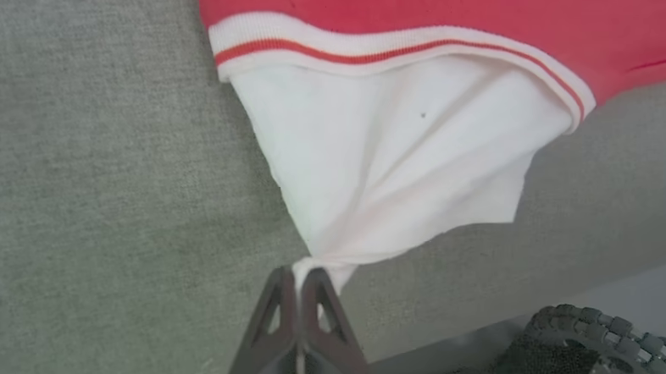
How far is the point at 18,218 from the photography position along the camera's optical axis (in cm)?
12.5

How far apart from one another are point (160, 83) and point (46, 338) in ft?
0.306

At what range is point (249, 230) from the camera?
0.487 feet

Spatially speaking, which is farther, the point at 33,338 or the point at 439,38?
the point at 439,38

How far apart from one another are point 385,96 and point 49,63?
0.115 metres

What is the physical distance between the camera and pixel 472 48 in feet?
0.536

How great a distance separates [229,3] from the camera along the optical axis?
0.143 metres

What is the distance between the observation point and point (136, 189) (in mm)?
137

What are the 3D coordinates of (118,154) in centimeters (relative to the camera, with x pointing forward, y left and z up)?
(13.6, 7.3, 1.1)

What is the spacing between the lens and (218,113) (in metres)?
0.147

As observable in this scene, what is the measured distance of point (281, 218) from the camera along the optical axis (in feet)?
0.499

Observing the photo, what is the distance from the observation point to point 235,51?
0.144 meters

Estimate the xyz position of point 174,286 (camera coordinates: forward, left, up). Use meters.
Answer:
(0.140, 0.056, -0.035)

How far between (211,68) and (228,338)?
0.098m

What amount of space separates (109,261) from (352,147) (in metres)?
0.092

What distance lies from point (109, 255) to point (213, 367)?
0.055m

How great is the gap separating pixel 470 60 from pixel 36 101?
6.18 inches

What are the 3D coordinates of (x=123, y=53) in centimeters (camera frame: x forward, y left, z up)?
(13.7, 7.1, 4.5)

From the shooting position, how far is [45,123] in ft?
0.422
